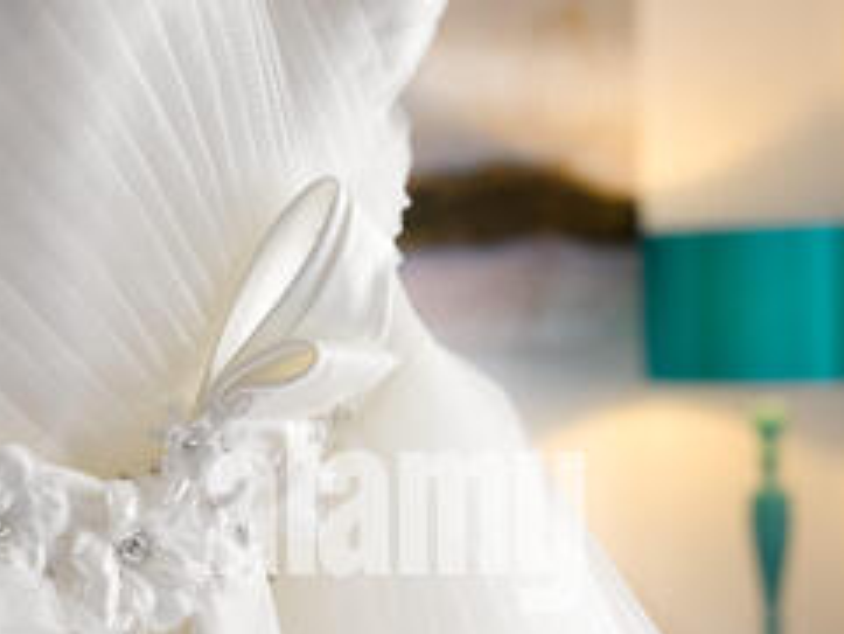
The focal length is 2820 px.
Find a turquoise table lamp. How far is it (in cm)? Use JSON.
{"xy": [768, 345], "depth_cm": 298.9}
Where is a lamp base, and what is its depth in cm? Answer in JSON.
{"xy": [772, 604], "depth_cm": 316.2}
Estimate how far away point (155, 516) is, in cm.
114.7
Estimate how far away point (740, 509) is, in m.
3.292
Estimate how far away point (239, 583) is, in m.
1.165
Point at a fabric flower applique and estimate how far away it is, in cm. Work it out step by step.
Position in the image: (5, 513)
Opposite edges: (5, 446), (12, 565)
Span in pixels = sqrt((12 - 5)^2 + (565 - 446)^2) = 119 px
Real span ≈ 4.8 cm
Depth = focal length * real span / span in pixels = 2820 * 4.8 / 119 = 113.7 cm
